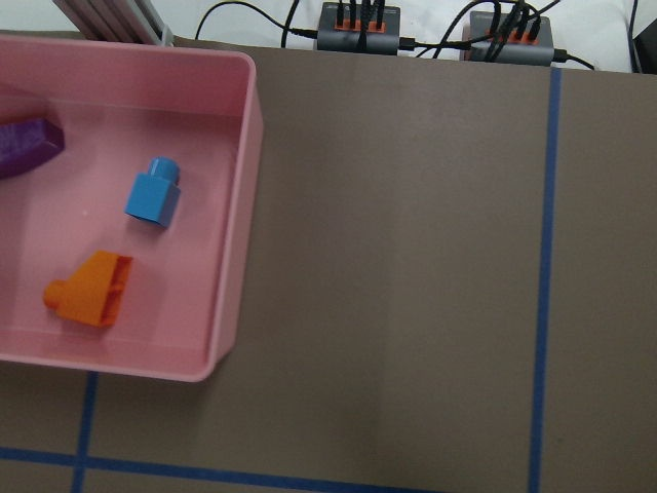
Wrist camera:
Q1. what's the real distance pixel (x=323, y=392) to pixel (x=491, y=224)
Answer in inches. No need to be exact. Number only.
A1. 8

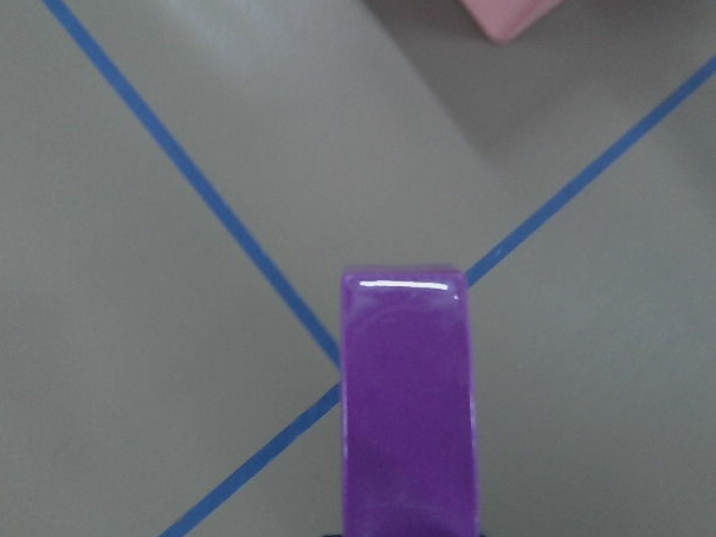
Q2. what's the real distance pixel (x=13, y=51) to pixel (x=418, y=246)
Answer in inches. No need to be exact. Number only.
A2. 11

